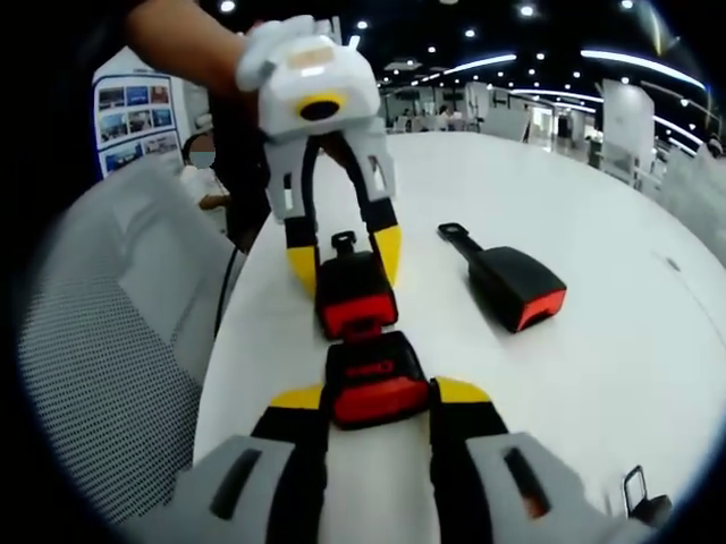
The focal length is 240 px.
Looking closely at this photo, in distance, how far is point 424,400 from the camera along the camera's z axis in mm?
104

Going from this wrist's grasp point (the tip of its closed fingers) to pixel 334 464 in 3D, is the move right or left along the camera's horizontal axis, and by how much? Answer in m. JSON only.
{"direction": "left", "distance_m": 0.023}

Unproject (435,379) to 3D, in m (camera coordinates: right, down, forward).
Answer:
(0.031, 0.050, 0.108)

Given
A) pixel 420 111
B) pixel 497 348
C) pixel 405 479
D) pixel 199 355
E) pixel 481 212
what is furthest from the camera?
pixel 420 111

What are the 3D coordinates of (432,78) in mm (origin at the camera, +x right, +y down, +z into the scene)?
(1572, -5112, 4391)

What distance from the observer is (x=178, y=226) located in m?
0.193

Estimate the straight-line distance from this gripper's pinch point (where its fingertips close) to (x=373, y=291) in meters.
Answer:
0.057

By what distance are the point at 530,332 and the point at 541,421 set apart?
65 mm

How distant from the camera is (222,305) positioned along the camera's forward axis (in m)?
0.212

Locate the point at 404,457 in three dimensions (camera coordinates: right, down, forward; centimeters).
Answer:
(1.6, 8.7, 9.3)

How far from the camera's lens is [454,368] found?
12.9 cm

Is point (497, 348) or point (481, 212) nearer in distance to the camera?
point (497, 348)

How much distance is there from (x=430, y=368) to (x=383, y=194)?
0.124 m

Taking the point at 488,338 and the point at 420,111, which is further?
the point at 420,111

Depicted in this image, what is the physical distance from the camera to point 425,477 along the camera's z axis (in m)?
0.082

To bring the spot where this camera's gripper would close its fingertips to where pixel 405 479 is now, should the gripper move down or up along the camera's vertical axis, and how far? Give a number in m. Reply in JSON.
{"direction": "down", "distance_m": 0.034}

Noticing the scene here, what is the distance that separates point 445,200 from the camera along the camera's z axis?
13.03 inches

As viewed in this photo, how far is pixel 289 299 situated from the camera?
19.9 cm

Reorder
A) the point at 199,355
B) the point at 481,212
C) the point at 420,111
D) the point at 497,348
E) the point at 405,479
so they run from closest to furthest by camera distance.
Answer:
1. the point at 405,479
2. the point at 497,348
3. the point at 199,355
4. the point at 481,212
5. the point at 420,111

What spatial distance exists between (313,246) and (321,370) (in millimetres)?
87

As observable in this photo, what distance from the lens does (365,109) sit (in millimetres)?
110

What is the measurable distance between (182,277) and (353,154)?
19.5 centimetres

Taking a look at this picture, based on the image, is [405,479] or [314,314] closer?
[405,479]

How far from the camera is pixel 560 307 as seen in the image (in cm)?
13.1

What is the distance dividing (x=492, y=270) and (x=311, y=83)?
16.2cm

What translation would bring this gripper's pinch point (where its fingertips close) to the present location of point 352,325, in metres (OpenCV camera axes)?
(-0.016, -0.033, 0.019)

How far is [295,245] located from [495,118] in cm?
175.0
